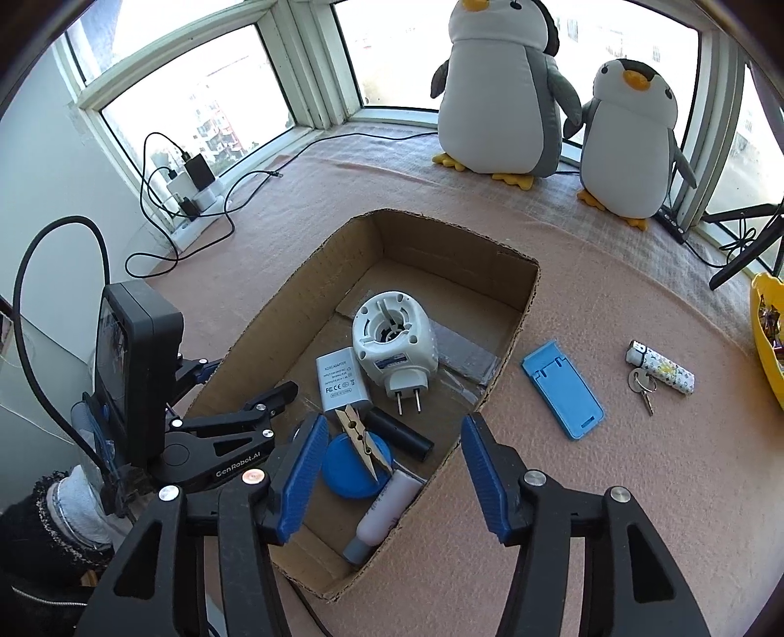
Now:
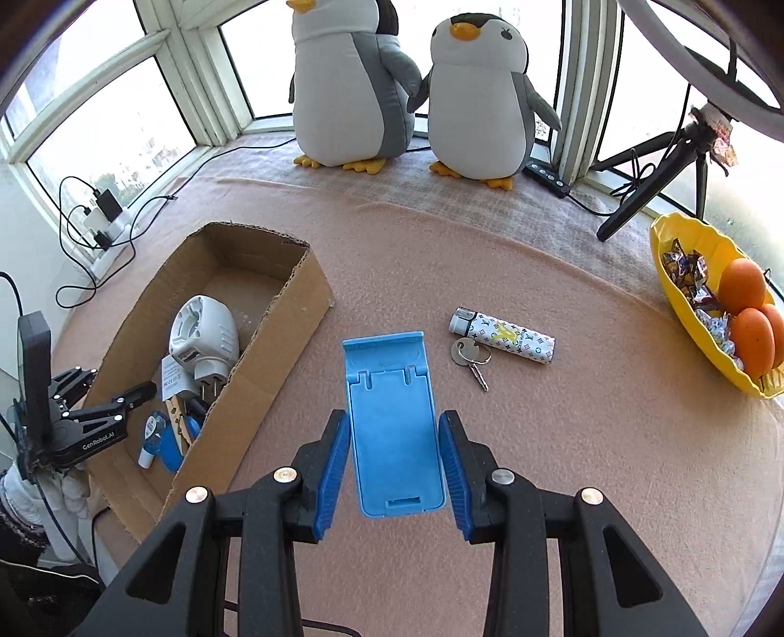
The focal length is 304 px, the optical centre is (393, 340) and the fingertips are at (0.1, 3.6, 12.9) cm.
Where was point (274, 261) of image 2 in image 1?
[465, 266]
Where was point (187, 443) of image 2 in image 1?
[386, 468]
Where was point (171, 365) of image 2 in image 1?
[337, 367]
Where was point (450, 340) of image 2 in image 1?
[627, 369]
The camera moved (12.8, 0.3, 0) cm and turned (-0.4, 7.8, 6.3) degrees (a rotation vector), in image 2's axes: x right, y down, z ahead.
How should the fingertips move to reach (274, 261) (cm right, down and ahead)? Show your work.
In image 1: (465, 266)
Lens distortion: too large to triangulate
Depth ≈ 25.2 cm
Right of the camera ≈ -10.7 cm
Down from the camera ≈ -7.1 cm
Offset = (right, down, depth) - fingertips = (-10.7, -7.1, 25.2) - (0.1, 3.6, 12.9) = (-10.8, -10.7, 12.3) cm
Would the fingertips close on that exact spot? no
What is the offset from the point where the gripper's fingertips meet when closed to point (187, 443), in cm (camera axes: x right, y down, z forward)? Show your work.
In image 1: (386, 468)
Lens distortion: too large to triangulate
Depth ≈ 18.2 cm
Right of the camera ≈ -15.6 cm
Down from the camera ≈ 7.9 cm
Offset = (right, down, depth) - fingertips = (-15.6, 7.9, 18.2) - (0.1, 3.6, 12.9) = (-15.7, 4.3, 5.3) cm
Would the fingertips close on that exact spot? no
